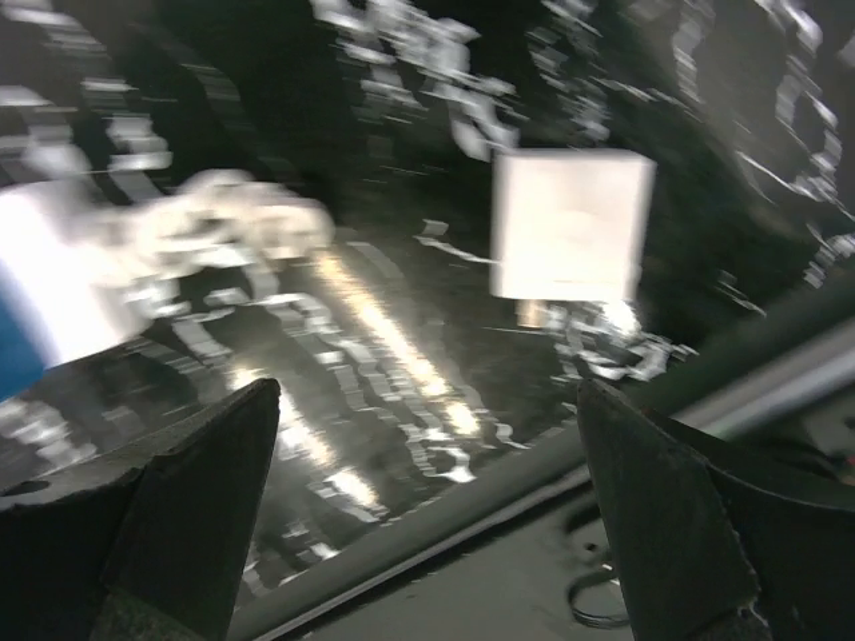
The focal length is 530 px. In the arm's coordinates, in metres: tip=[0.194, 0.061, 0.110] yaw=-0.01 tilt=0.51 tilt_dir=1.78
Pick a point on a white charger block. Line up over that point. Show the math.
White charger block: at (568, 206)
Spot straight below the gripper: (455, 285)
Error right in the image: about 0.045 m
Error up in the image: about 0.042 m
Image right, in the arm's axes = (cos(yaw), sin(yaw)) = (cos(-0.01), sin(-0.01)) = (1.000, -0.010)
Image up, in the arm's axes = (-sin(yaw), cos(yaw)) = (0.010, 1.000)
Move = error right * image right + error up * image up = 0.045 * (1.000, -0.010) + 0.042 * (0.010, 1.000) = (0.045, 0.042) m
New position = tip + move = (0.194, 0.061) + (0.045, 0.042) = (0.239, 0.103) m
Length of the move = sqrt(0.045^2 + 0.042^2) = 0.062 m
Lined up already (within 0.02 m)? 0.062 >= 0.02, so no
